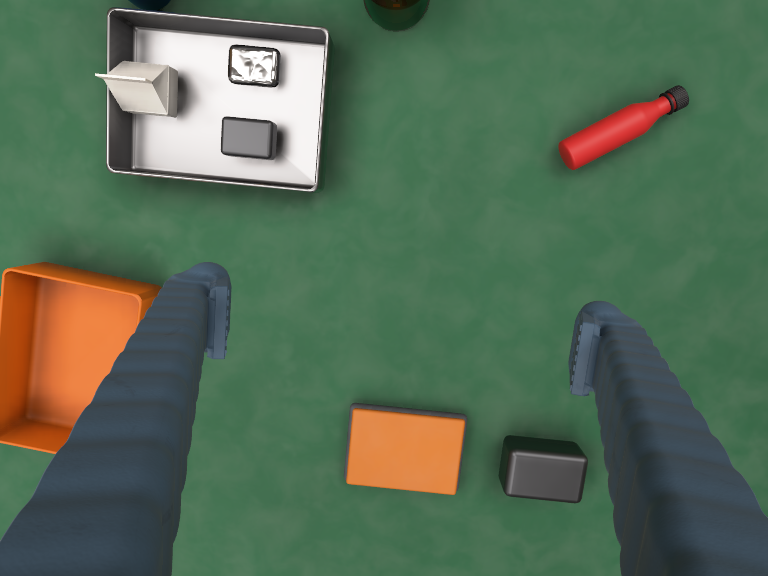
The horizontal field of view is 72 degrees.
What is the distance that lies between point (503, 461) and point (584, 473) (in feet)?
0.29

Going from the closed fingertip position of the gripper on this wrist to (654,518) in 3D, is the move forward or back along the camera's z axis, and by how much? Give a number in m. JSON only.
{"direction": "back", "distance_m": 0.199}

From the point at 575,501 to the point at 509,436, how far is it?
0.324ft

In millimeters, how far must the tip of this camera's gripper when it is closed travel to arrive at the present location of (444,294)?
309

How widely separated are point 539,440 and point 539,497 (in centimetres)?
6.2

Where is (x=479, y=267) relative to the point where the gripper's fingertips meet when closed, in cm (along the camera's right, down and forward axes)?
(9.9, -4.3, 29.6)

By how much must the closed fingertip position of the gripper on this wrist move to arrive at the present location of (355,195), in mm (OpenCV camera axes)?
(-41, -123, 287)

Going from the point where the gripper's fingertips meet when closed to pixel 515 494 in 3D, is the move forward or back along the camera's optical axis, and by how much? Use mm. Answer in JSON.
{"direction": "forward", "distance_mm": 294}

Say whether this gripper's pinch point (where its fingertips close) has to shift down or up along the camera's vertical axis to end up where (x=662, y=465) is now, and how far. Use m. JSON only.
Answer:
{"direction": "down", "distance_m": 0.021}

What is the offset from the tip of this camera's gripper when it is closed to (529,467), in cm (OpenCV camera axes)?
(15.3, 18.2, 28.8)

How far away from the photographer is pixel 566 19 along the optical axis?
0.55 meters

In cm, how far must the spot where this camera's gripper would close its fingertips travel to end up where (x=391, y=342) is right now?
31.7

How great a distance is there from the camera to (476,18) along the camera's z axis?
0.55 meters

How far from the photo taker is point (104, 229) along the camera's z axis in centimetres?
60.3

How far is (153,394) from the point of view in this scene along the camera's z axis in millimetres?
131

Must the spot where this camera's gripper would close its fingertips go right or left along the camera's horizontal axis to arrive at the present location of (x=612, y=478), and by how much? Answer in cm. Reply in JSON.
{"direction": "right", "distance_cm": 5.9}

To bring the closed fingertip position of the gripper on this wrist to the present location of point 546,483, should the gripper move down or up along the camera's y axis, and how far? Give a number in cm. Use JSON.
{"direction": "down", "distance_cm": 20.0}

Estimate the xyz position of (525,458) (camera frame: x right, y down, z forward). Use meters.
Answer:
(0.158, 0.190, 0.588)

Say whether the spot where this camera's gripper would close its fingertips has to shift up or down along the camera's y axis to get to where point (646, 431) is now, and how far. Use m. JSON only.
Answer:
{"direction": "down", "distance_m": 0.018}

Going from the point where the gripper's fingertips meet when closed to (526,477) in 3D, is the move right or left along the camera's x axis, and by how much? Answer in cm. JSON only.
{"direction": "right", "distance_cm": 15.1}
